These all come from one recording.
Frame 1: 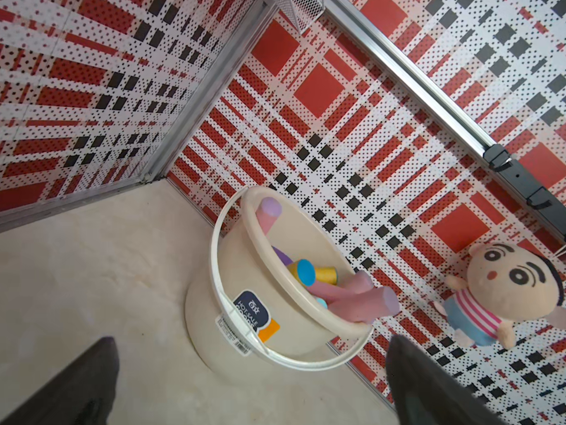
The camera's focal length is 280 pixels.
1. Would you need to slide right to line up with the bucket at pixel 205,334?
No
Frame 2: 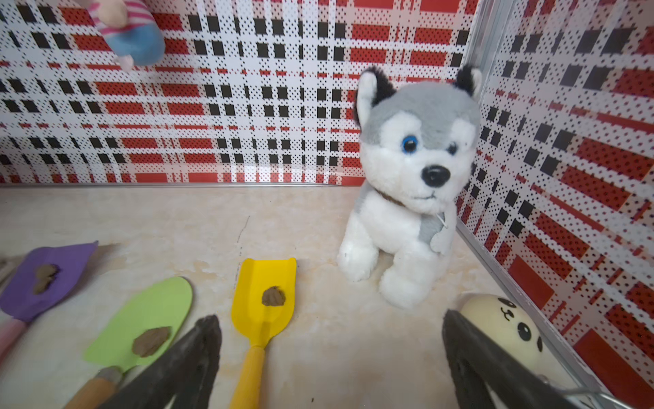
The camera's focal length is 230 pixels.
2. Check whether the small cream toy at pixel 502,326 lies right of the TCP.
Yes
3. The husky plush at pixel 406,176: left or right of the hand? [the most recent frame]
Right
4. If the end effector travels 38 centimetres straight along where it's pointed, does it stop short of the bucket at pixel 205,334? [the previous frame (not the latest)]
No
